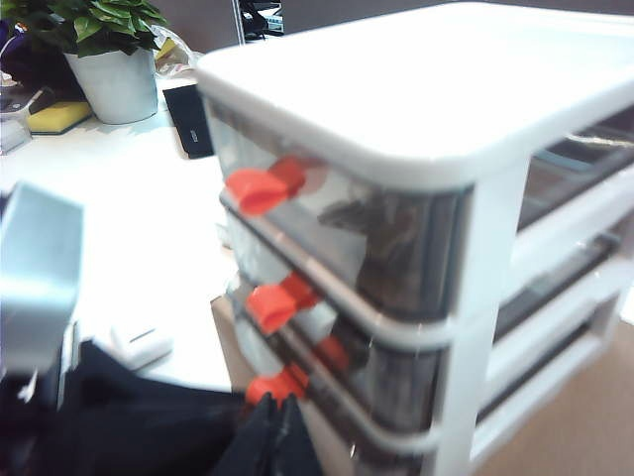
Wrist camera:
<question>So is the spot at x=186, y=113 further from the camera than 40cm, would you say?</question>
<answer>Yep</answer>
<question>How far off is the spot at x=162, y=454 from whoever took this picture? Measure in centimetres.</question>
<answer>16.2</answer>
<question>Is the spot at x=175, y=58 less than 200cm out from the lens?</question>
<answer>Yep</answer>
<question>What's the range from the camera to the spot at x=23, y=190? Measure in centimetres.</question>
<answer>13.2</answer>
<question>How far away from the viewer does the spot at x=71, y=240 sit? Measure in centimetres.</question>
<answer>12.7</answer>
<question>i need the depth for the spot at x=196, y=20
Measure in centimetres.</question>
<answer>115.5</answer>
